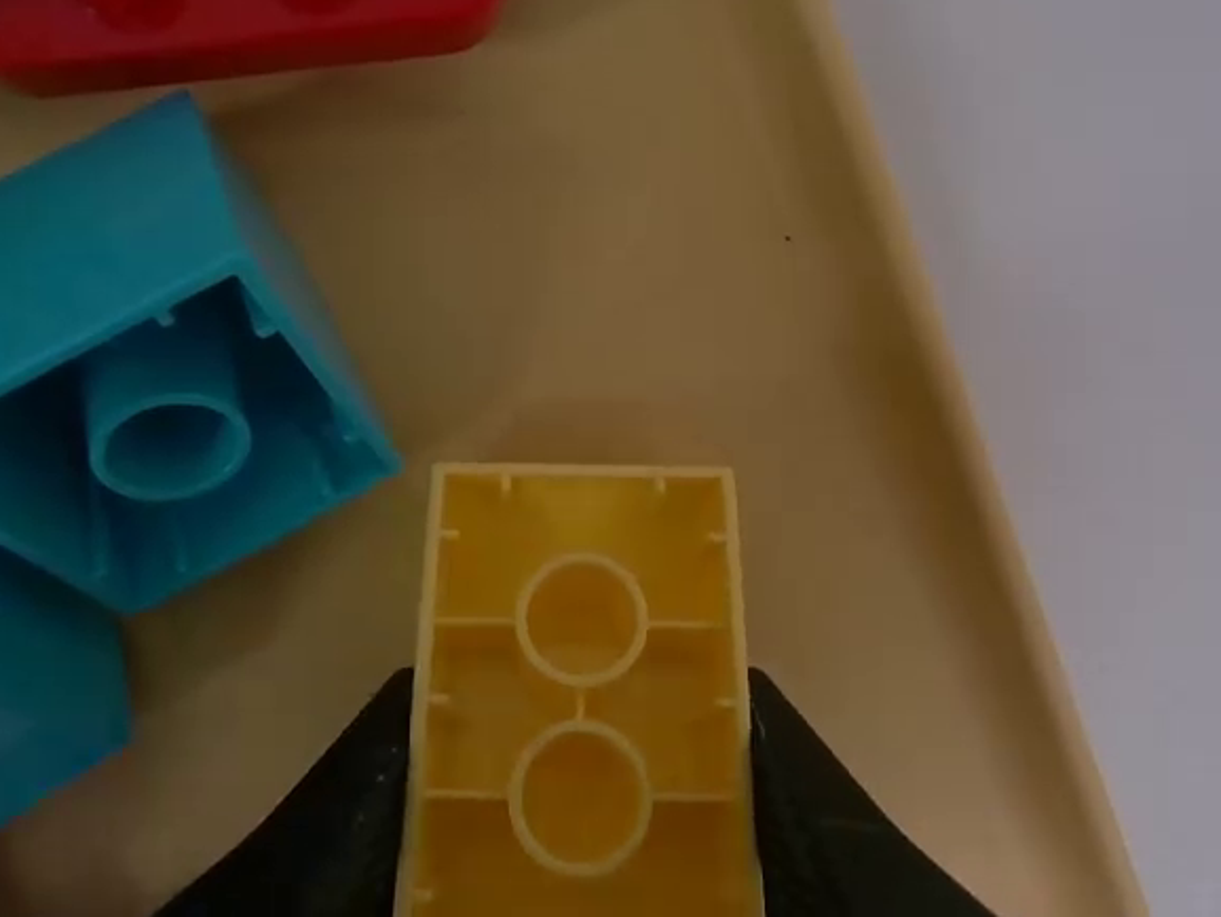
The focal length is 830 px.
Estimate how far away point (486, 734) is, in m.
0.082
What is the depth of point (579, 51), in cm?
9.5
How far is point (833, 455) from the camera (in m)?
0.103
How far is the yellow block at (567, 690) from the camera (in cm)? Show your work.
True size ≈ 3.2 cm
Endpoints: (415, 690), (746, 690)
Apparent size = 746 - 415 = 331 px
Distance from the camera = focal length · true size / apparent size = 830 · 3.2 / 331 = 8.0 cm
